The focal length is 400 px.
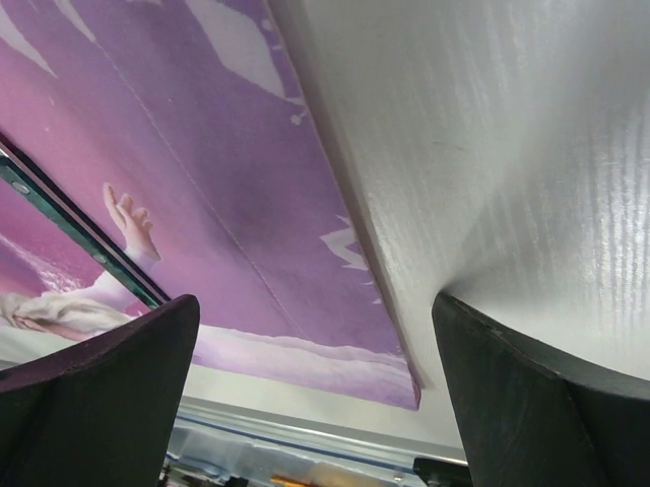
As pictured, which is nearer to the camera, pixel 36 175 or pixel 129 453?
pixel 129 453

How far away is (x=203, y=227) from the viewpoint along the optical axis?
15.0 centimetres

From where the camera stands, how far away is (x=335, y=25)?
0.265ft

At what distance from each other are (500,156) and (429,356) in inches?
4.52

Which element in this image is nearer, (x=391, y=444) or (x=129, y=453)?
(x=129, y=453)

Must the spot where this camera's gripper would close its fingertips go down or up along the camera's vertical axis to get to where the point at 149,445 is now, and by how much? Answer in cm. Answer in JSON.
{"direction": "down", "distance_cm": 3.4}

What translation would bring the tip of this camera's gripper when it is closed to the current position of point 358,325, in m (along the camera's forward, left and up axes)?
(0.024, -0.018, -0.014)

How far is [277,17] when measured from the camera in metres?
0.083

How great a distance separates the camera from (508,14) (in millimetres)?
71

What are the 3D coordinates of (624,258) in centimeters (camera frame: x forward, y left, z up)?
(10.6, -8.1, -0.3)

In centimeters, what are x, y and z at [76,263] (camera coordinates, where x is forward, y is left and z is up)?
(21.3, 13.4, -0.9)

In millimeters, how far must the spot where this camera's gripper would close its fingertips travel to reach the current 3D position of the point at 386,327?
37

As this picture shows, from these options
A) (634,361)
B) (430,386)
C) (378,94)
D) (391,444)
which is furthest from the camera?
(391,444)

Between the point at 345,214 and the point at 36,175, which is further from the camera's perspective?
the point at 36,175

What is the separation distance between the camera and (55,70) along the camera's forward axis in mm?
110

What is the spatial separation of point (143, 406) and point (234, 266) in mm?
72

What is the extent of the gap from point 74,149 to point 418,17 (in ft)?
0.398

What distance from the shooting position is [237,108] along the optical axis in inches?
4.04

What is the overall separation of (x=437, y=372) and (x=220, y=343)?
0.424 feet

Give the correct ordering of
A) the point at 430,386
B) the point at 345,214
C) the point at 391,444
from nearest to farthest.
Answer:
the point at 345,214 < the point at 430,386 < the point at 391,444

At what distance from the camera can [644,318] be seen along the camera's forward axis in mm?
122

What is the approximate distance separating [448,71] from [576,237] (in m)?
0.059

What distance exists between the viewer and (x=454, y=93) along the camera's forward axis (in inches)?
3.35

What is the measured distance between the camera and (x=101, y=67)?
10.5 cm

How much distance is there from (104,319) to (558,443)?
27.8cm

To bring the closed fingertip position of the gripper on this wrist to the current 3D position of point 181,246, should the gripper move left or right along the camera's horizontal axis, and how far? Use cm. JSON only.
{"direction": "left", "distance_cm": 5.6}

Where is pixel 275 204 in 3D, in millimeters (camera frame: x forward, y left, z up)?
(127, 16, 14)
